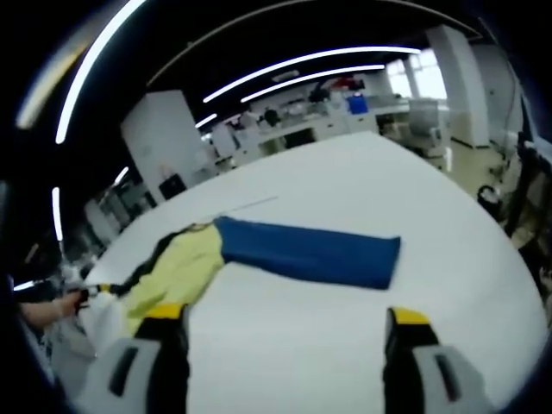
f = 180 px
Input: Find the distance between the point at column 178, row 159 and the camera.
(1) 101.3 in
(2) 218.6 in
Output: 1
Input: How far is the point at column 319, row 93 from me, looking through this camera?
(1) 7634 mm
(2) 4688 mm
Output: 2
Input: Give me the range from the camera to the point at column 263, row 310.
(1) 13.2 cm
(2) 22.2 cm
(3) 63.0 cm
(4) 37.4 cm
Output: 2
